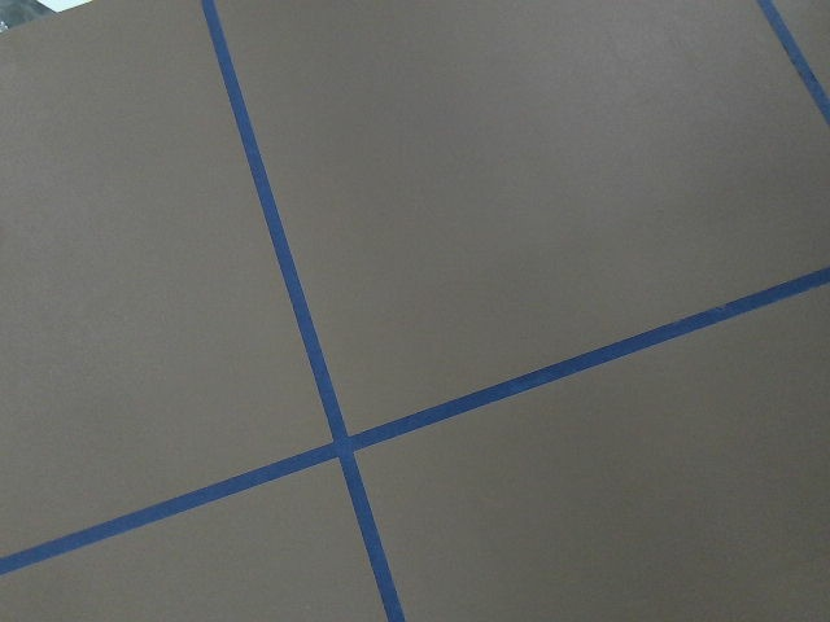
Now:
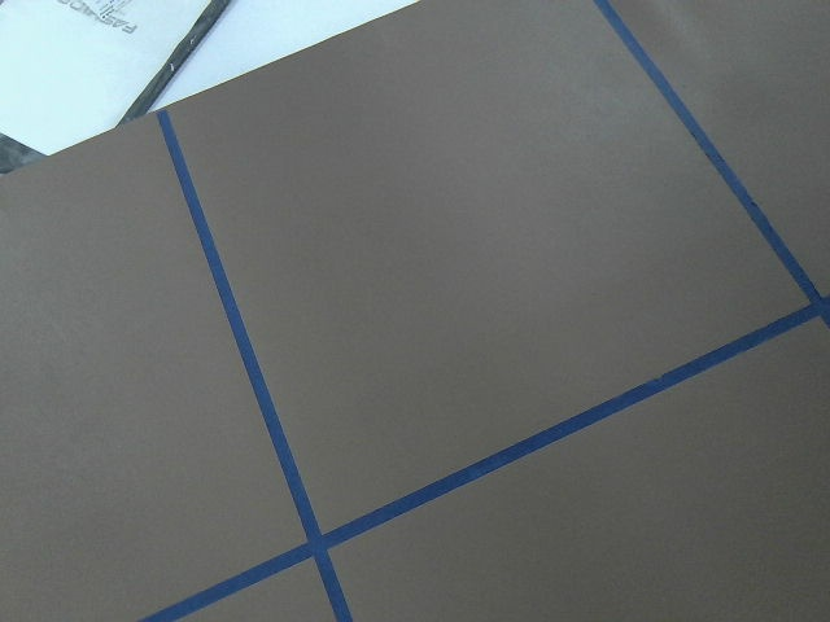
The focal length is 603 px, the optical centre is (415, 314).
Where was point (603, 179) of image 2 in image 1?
[683, 88]
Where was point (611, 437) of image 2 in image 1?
[665, 363]
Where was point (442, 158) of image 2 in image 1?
[508, 48]
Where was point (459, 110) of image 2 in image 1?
out of view
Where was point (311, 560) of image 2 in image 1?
[336, 461]
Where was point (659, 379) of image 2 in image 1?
[723, 307]
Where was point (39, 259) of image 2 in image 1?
[56, 120]
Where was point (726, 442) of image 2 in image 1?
[787, 379]
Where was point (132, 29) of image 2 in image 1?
out of view
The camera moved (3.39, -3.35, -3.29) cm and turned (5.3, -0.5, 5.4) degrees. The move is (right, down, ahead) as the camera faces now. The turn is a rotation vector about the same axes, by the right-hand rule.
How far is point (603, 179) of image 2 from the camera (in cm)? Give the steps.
Match in image 1: (683, 88)
Lens distortion: small
Corrected for the turn = (683, 88) rotated by (-5.3, 0.5, -5.4) degrees = (662, 125)
Parallax in x = 662 - 603 = 59 px
Pixels from centre = 662 - 415 = 247 px
Depth = (focal length * move right - pixels from centre * move ahead) / parallax = (603 * 3.39 - 247 * (-3.29)) / 59 = (2044.17 - (-812.63)) / 59 = 2856.8 / 59 = 48.4 cm
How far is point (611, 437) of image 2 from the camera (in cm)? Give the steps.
Match in image 1: (665, 363)
Lens distortion: small
Corrected for the turn = (665, 363) rotated by (-5.3, 0.5, -5.4) degrees = (680, 395)
Parallax in x = 680 - 611 = 69 px
Pixels from centre = 680 - 415 = 265 px
Depth = (focal length * move right - pixels from centre * move ahead) / parallax = (603 * 3.39 - 265 * (-3.29)) / 69 = (2044.17 - (-871.85)) / 69 = 2916.02 / 69 = 42.3 cm
